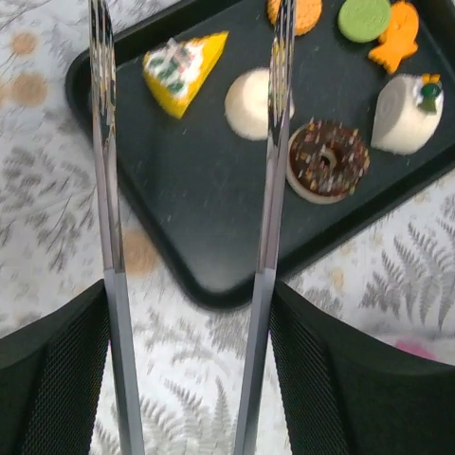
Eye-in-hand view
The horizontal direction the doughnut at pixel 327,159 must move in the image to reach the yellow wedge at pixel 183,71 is left.
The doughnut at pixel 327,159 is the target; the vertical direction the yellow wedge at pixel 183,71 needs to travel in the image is down.
